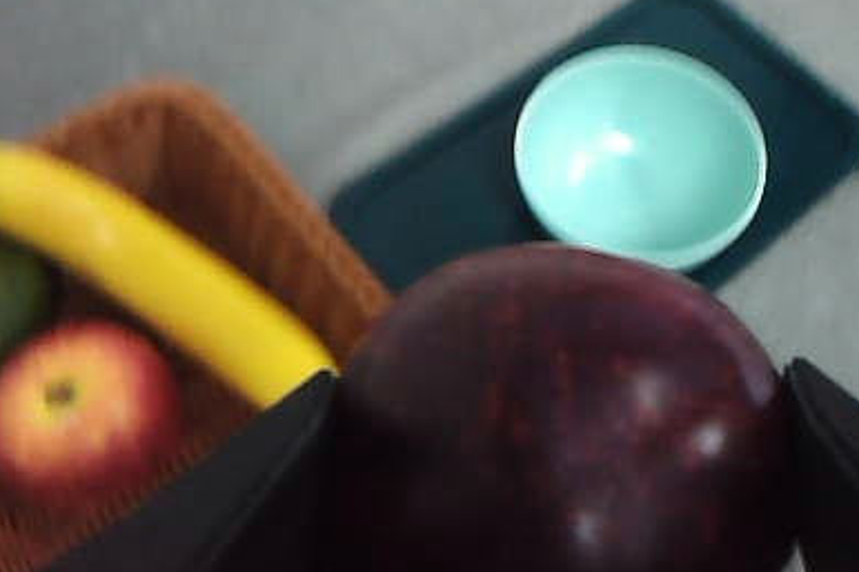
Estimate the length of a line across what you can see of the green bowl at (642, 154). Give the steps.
Physical size ≈ 12.2 cm
Edges: (517, 119), (764, 184)
Apparent size = √((764 − 517)² + (184 − 119)²) = 255 px
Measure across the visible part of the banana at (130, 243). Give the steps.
Physical size ≈ 4.0 cm
Edges: (99, 292), (152, 212)
Apparent size = √((152 − 99)² + (292 − 212)²) = 96 px
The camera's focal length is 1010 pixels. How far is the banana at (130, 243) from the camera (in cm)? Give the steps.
Distance from the camera = focal length × physical size / apparent size = 1010 × 4.0 / 96 = 42.1 cm
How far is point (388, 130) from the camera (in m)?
0.547
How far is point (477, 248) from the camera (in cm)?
51.0
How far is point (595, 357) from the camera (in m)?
0.103
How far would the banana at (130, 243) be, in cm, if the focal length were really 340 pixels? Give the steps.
Distance from the camera = focal length × physical size / apparent size = 340 × 4.0 / 96 = 14.2 cm
